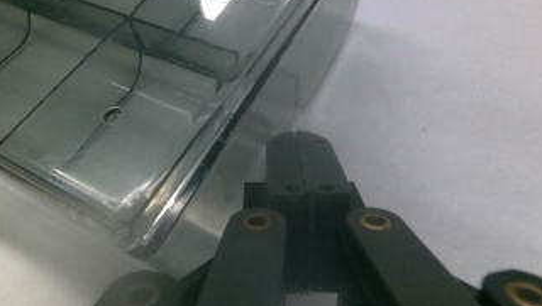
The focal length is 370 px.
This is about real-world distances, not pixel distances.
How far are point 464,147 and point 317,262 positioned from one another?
0.073m

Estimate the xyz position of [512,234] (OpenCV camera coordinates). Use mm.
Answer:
(67, 23, 105)

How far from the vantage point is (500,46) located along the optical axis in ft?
0.462

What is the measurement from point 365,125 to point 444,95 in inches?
1.26

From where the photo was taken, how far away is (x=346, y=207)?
73 mm

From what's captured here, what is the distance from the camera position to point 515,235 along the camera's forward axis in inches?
4.14

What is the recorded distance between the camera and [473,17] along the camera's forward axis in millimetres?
150

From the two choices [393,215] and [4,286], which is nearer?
[393,215]

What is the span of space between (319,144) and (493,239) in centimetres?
5.9

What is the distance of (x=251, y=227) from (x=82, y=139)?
0.248 ft

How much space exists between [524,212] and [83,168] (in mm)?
128

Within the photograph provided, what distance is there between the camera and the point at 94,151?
0.110m

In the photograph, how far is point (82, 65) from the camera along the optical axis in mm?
140

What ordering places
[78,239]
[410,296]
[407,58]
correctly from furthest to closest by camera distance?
[407,58]
[78,239]
[410,296]

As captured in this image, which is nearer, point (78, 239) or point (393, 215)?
point (393, 215)

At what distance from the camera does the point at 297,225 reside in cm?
7.4

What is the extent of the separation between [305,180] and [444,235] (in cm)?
5.4

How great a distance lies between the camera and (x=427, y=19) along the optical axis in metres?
0.150

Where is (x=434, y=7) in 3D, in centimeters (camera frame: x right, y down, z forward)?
(6.9, -6.1, 15.4)

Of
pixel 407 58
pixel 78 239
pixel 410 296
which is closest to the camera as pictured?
pixel 410 296

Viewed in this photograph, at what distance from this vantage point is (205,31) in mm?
155

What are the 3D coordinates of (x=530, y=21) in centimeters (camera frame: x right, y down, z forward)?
(10.4, -5.3, 14.7)

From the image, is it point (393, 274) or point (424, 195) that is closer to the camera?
point (393, 274)
